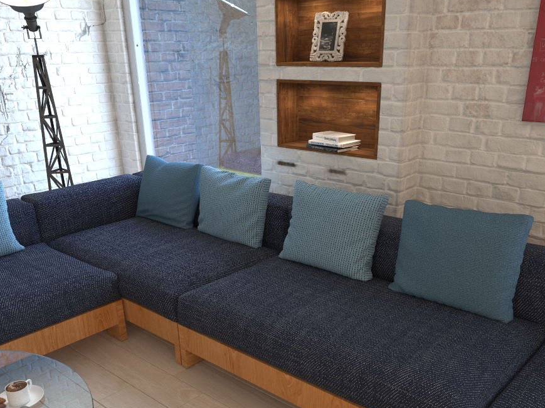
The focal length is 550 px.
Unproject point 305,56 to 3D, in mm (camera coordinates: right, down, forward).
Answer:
(186, -820, 3277)

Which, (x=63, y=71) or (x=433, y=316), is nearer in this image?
(x=433, y=316)

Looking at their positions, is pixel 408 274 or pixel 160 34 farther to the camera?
pixel 160 34

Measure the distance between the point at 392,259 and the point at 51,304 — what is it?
5.30 feet

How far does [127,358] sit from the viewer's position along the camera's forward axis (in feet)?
8.84

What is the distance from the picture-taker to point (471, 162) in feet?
8.92

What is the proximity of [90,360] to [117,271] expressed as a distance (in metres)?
0.47

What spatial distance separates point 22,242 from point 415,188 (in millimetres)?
2242

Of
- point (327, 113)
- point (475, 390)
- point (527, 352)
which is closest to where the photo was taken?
point (475, 390)

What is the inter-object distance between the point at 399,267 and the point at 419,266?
0.12m

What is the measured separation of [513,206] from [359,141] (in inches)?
35.0

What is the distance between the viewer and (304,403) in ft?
6.78

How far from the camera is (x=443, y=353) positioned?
73.3 inches

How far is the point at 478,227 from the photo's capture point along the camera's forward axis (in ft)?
7.09

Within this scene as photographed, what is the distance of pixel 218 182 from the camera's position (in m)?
3.20

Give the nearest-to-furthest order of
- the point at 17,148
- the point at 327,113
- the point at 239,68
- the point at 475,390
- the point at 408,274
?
the point at 475,390 → the point at 408,274 → the point at 327,113 → the point at 239,68 → the point at 17,148

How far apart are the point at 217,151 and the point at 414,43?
181cm

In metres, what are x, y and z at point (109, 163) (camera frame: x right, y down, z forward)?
(-1.37, -0.33, 4.72)

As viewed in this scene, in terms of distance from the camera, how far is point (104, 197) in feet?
11.7

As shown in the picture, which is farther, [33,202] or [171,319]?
[33,202]

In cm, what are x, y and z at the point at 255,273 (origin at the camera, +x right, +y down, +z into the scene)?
(-8, 34, 264)

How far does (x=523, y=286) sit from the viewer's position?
2.16m

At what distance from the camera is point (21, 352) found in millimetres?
1981
